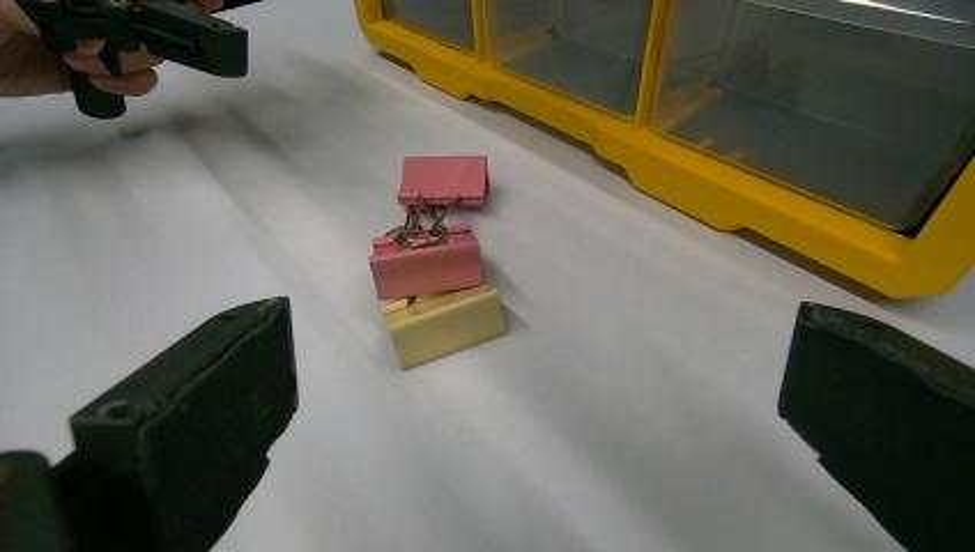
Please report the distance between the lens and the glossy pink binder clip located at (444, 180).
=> The camera is 23.9 cm from the glossy pink binder clip located at (444, 180).
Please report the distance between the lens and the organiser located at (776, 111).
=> The camera is 19.3 cm from the organiser located at (776, 111).
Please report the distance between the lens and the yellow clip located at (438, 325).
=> The camera is 17.9 cm from the yellow clip located at (438, 325).
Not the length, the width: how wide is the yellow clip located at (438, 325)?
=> The yellow clip located at (438, 325): about 2.2 cm.
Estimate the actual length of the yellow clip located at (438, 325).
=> Around 4.0 cm, longest side.
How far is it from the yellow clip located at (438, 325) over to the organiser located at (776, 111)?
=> Around 15.4 cm, point to point.
